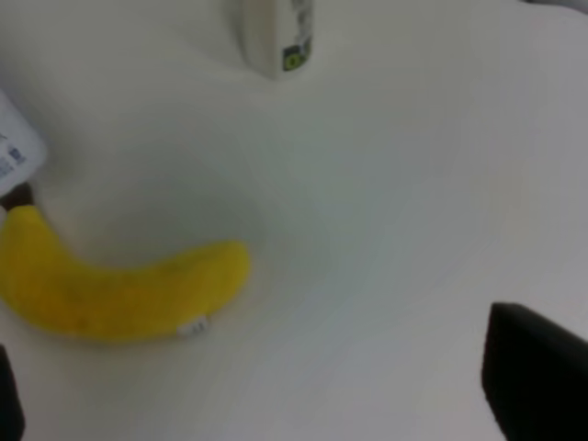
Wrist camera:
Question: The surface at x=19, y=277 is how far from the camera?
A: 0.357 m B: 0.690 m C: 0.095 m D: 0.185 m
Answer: A

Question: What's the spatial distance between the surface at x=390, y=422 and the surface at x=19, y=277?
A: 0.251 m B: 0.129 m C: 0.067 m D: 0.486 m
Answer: A

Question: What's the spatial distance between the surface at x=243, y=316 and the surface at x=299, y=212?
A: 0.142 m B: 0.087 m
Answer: B

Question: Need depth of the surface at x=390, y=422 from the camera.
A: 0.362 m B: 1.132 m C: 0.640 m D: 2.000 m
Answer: A

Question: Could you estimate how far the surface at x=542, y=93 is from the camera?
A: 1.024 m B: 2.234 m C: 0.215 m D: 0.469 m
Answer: D

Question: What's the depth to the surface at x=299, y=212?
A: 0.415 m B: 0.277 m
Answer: A

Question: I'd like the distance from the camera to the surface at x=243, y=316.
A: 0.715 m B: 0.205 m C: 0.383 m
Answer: C

